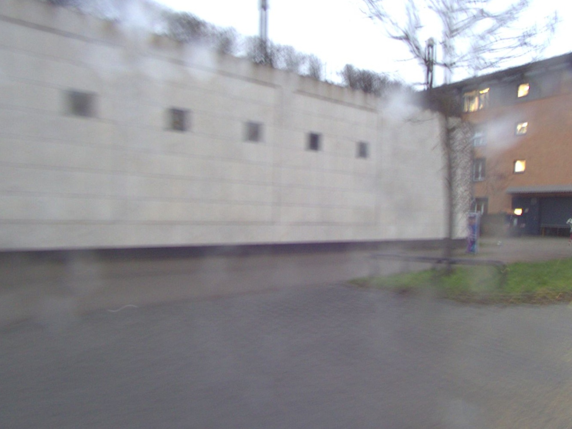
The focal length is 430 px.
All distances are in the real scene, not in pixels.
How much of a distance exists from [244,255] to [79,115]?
17.7 feet

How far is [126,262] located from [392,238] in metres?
10.6

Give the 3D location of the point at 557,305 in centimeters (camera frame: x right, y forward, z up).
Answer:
(459, 702, -148)

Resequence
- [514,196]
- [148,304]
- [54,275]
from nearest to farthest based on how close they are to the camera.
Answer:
[54,275]
[148,304]
[514,196]

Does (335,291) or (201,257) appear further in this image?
(201,257)

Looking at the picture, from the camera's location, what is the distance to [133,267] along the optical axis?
928cm

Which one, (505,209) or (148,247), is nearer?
(148,247)

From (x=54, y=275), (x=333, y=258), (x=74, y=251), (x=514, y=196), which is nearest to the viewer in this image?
(x=54, y=275)

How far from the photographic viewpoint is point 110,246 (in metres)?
10.8

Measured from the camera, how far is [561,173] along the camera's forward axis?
109 feet

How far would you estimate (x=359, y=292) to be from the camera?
24.4 ft

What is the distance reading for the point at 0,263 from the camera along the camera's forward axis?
9.30m

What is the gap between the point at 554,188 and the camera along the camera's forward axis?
32620 mm

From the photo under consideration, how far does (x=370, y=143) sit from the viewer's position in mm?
16241

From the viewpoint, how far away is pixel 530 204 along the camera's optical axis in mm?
35094

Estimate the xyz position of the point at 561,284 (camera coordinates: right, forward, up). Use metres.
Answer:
(5.40, 8.12, -1.32)

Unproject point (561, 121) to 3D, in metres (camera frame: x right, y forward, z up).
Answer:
(21.86, 33.26, 7.08)

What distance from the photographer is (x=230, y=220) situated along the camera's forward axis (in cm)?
1282

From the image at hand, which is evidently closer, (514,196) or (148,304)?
(148,304)

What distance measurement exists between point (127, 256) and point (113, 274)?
270cm

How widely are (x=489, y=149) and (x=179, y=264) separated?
35.5 metres

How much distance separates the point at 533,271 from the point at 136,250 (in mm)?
9654

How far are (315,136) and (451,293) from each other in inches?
325
